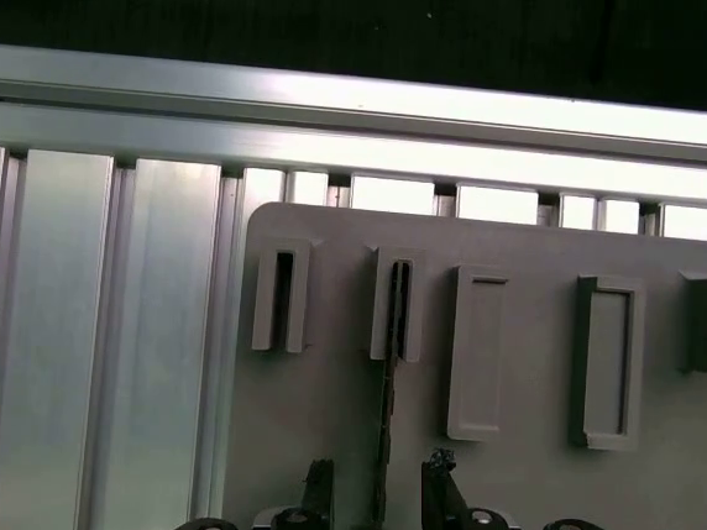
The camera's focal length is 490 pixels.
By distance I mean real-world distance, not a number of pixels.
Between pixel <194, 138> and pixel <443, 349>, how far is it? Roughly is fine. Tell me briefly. From pixel <443, 349> to pixel <194, 138> it is 0.12m.
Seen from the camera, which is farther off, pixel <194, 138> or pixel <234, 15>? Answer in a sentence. Given pixel <194, 138> and pixel <234, 15>, the farther one from the lens is pixel <234, 15>.
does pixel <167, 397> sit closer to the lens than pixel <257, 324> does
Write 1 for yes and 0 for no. 0
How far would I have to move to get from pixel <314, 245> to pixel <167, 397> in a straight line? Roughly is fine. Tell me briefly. The distance from pixel <314, 245> to pixel <167, 397> is 0.08m.
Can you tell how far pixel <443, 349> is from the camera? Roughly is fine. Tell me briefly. From the lens, pixel <443, 349> is about 0.17m away.
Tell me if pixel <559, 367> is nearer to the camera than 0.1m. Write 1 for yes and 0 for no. 0
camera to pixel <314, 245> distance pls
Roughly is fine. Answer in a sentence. From where the picture was taken, pixel <314, 245> is about 0.17m away.
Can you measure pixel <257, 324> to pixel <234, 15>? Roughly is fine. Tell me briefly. distance from pixel <257, 324> to pixel <234, 15> is roughly 1.01m
